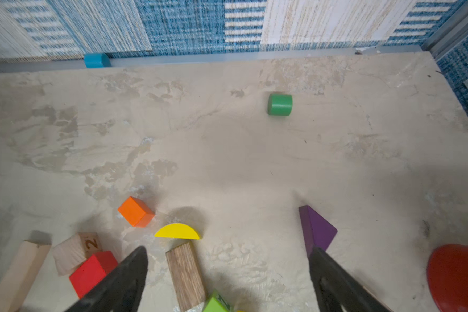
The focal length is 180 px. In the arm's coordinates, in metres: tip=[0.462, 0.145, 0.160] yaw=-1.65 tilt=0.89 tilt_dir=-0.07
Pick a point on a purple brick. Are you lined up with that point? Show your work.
Purple brick: at (319, 232)
Where the gripper would land if it went straight down: (230, 252)
Offset right in the picture ≈ 0.101 m
Offset up in the picture ≈ 0.021 m
Picture right, in the arm's axes = (cos(yaw), sin(yaw)) = (cos(-1.65), sin(-1.65)) = (-0.079, -0.997)
Picture up, in the arm's axes = (-sin(yaw), cos(yaw)) = (0.997, -0.079)
Move = offset right × picture right + offset up × picture up = 0.101 × (-0.079, -0.997) + 0.021 × (0.997, -0.079) = (0.013, -0.102) m
Target = tip + move = (0.462, 0.145) + (0.013, -0.102) = (0.475, 0.043) m
Distance to move = √(0.013² + (-0.102)²) = 0.103 m
Lined up (within 0.02 m)? 0.103 ≥ 0.02, so no
